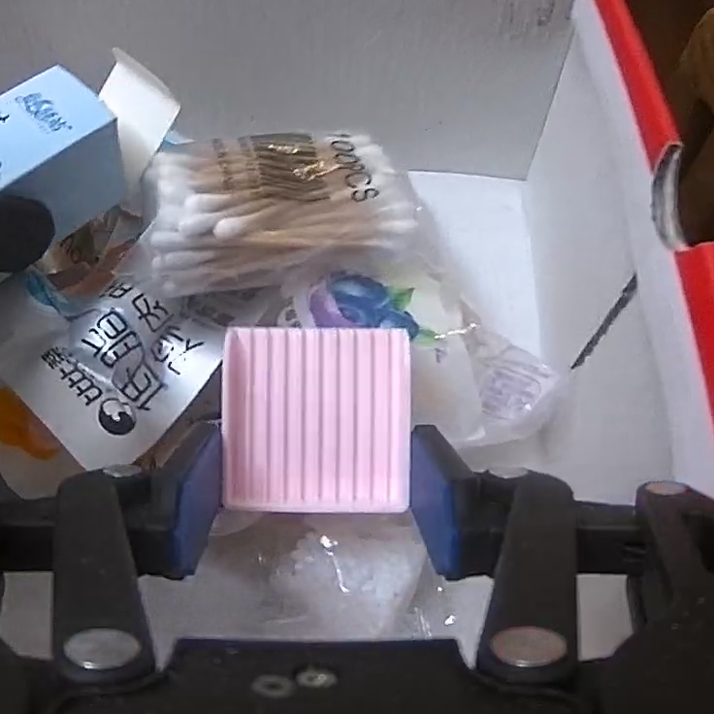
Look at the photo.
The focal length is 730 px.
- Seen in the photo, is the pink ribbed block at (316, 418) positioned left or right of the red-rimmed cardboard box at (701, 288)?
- Left
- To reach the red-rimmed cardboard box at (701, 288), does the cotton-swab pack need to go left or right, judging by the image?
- Right
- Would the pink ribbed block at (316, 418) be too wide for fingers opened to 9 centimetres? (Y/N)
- N
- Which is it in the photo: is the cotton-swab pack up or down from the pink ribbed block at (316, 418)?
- Up
